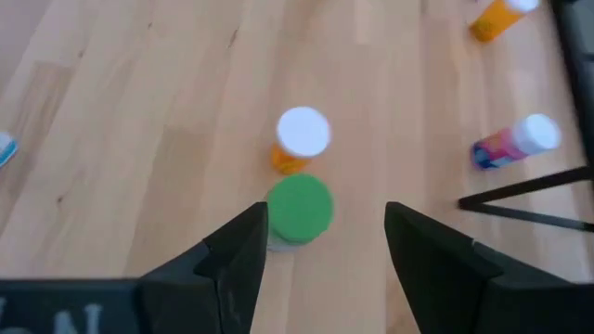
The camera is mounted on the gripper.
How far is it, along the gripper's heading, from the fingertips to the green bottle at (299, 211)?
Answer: Approx. 7.3 cm.
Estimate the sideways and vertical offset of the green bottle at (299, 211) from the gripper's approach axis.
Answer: 0.8 cm left, 3.9 cm down.
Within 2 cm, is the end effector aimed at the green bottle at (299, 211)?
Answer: Nope.
